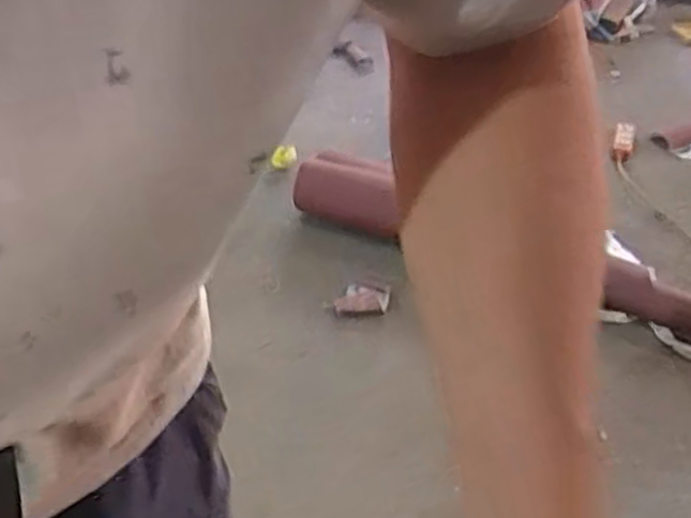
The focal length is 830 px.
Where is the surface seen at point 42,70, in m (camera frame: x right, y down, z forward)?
(-0.088, -0.055, 0.244)

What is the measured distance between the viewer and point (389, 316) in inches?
72.44

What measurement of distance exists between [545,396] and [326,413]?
134.2cm

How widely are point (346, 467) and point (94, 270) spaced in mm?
1263

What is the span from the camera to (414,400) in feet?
5.418

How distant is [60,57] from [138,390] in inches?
12.13

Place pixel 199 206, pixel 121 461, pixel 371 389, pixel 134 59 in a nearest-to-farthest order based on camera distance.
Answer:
pixel 134 59 < pixel 199 206 < pixel 121 461 < pixel 371 389

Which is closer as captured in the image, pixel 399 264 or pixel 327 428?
pixel 327 428

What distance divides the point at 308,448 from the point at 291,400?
0.124m

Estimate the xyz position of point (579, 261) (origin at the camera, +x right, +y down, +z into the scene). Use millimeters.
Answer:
(91, 1, 320)

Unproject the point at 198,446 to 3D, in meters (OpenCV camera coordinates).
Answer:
(-0.102, 0.131, 0.580)

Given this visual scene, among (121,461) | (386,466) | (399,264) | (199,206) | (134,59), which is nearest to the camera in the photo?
(134,59)

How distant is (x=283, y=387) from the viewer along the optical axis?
5.398ft

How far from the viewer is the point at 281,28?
0.277m

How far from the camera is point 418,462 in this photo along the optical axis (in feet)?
5.039

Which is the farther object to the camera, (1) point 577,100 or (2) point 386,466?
(2) point 386,466

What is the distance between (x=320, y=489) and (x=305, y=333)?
16.38 inches

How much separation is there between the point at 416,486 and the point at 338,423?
20.6 cm

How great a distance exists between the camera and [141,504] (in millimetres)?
546

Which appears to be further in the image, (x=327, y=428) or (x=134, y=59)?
(x=327, y=428)

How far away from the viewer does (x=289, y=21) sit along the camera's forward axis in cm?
27.6

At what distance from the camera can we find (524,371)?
0.315 m

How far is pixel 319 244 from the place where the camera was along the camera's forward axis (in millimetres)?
1976
